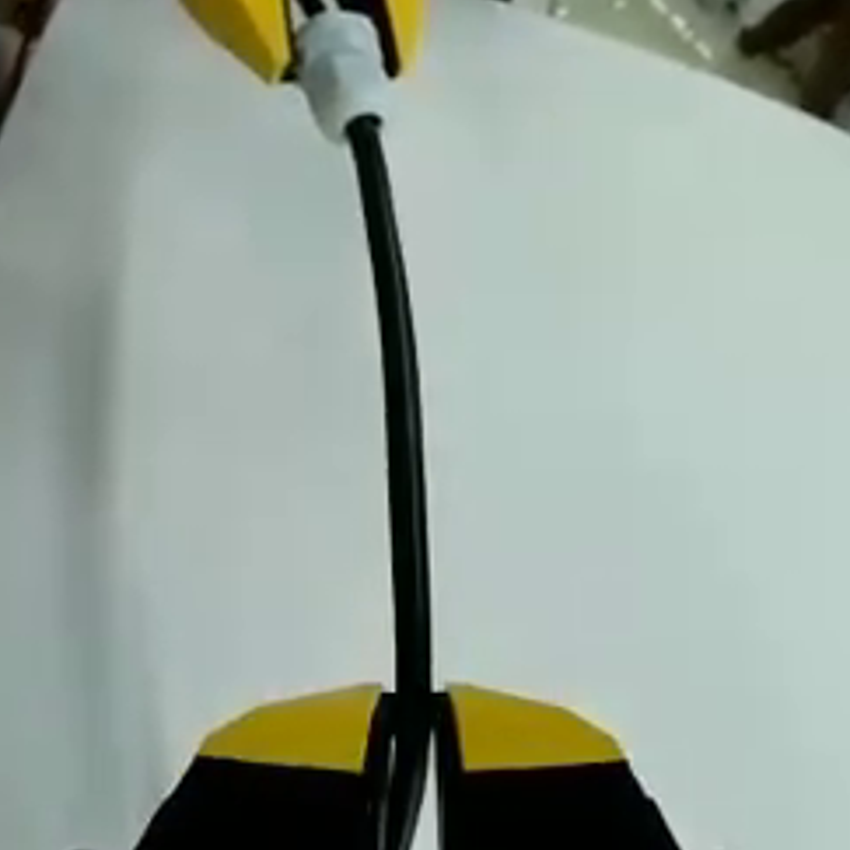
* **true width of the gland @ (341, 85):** 2.0 centimetres
